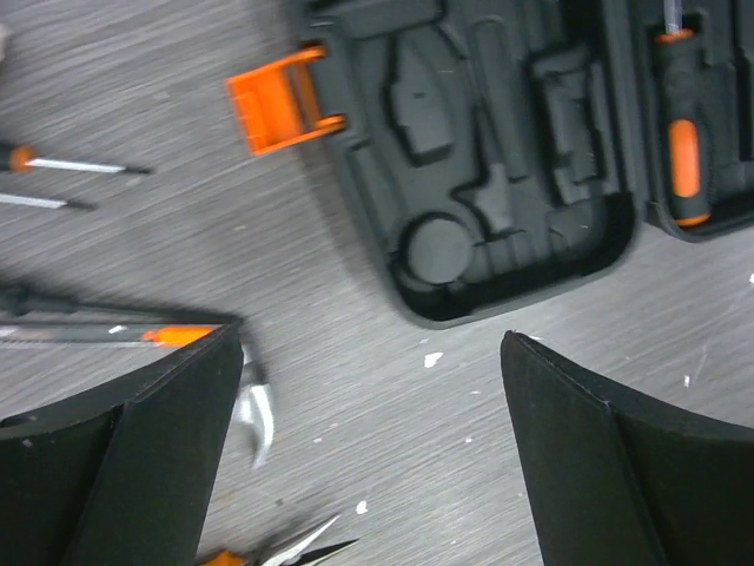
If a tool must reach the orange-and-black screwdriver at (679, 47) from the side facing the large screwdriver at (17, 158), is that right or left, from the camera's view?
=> Left.
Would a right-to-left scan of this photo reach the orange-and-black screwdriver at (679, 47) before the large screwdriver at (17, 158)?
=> Yes.
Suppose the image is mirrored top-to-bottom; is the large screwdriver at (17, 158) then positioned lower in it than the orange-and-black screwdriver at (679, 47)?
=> No.
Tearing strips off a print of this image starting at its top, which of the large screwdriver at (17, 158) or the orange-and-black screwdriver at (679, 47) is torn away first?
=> The orange-and-black screwdriver.
